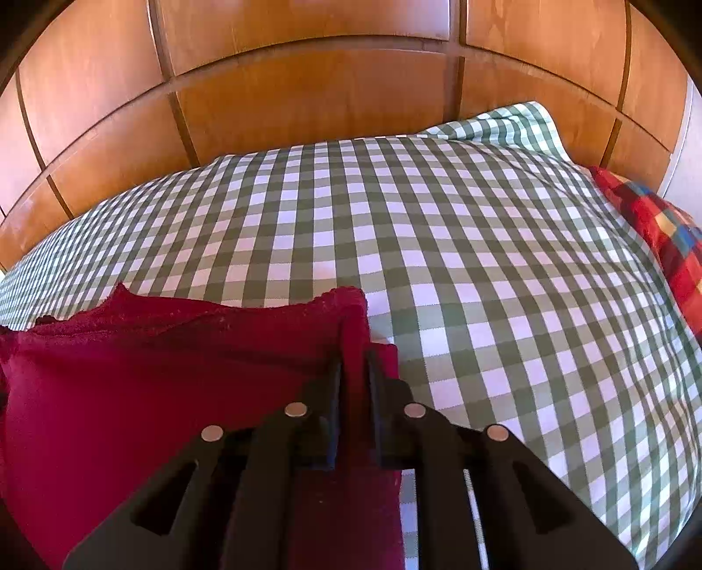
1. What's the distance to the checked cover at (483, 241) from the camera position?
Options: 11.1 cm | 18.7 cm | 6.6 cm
18.7 cm
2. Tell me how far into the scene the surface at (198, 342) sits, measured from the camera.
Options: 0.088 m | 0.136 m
0.136 m
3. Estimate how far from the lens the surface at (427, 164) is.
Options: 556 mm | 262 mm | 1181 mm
262 mm
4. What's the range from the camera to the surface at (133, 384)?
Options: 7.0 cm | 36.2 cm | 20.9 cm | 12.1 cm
12.1 cm
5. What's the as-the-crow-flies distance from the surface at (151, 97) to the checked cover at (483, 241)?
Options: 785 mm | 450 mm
450 mm
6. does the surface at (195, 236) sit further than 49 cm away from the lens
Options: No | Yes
No
